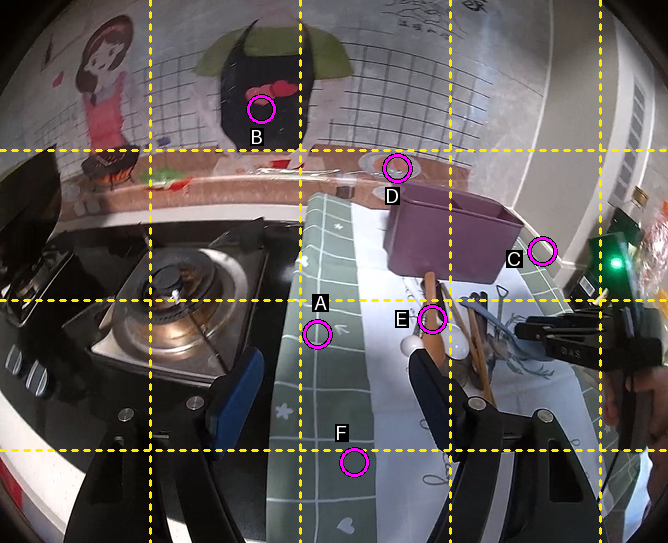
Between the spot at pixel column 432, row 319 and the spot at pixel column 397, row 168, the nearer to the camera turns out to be the spot at pixel column 432, row 319.
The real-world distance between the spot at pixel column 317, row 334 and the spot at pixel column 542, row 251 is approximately 457mm.
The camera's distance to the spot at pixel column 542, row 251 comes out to 380mm.
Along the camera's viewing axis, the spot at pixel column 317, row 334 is 246mm out.
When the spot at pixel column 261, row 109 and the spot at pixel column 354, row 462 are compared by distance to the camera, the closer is the spot at pixel column 354, row 462.
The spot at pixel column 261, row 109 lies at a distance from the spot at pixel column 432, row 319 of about 417mm.
